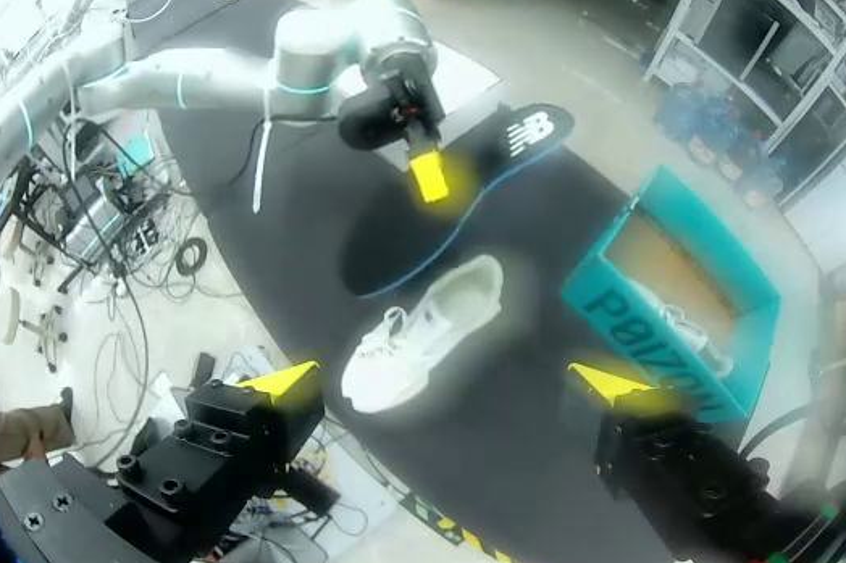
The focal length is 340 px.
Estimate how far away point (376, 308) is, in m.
0.536
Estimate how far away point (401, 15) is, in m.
0.364
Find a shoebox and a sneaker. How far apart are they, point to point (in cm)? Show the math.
Shoebox: at (677, 292), depth ≈ 58.1 cm
Sneaker: at (428, 329), depth ≈ 39.4 cm
Offset across the image ≈ 49.3 cm
Depth offset = 58.1 − 39.4 = 18.7 cm
Straight-line distance = √(offset across the image² + depth offset²) = √(49.3² + 18.7²) = 52.7 cm
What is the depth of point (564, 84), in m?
2.105
